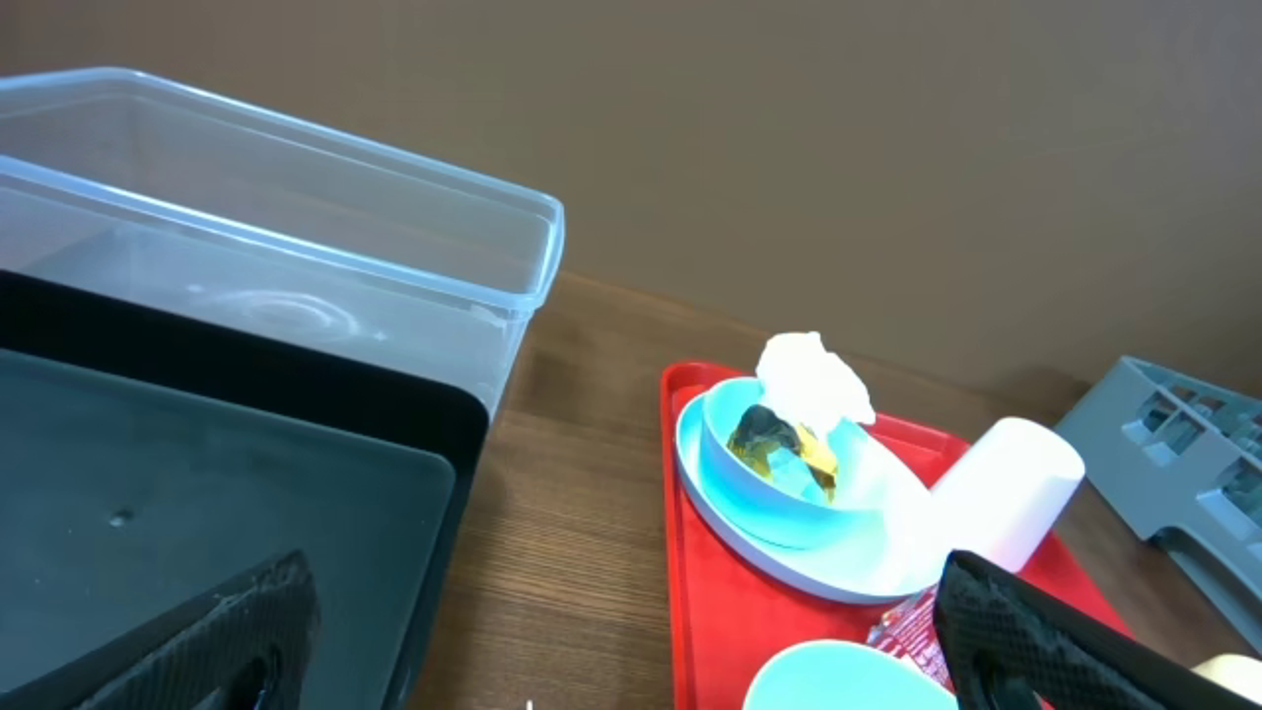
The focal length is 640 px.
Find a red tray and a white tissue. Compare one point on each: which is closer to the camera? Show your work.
Red tray: pixel (724, 594), depth ≈ 32.9 cm
White tissue: pixel (813, 385), depth ≈ 38.7 cm
Compare the depths: 32.9 < 38.7
Answer: red tray
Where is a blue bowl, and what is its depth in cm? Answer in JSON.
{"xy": [795, 521], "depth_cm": 34.2}
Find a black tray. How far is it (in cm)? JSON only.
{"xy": [211, 446], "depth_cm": 30.1}
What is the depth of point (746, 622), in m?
0.317
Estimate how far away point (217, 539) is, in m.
0.263
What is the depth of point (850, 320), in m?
0.642
